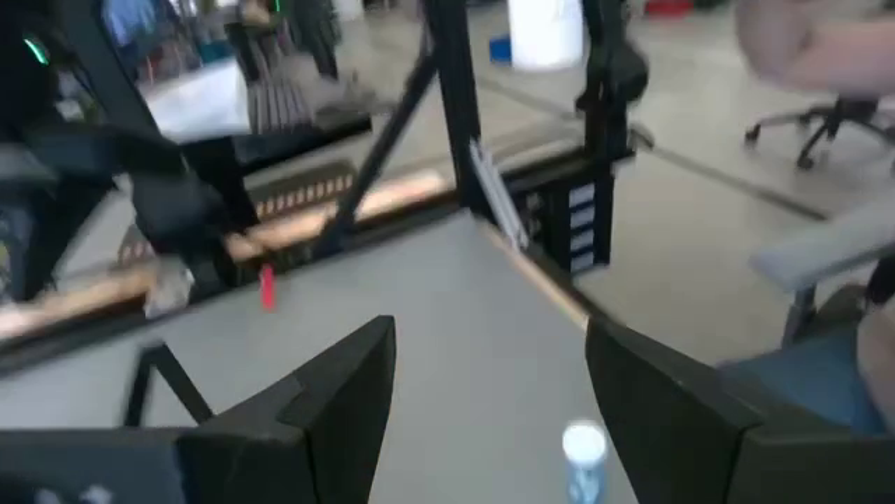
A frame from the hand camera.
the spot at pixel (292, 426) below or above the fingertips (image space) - below
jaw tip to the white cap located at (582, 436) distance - 20.8 centimeters
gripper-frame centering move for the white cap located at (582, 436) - 7.1 centimeters right; 14.6 centimeters down
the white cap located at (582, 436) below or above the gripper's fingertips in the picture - below
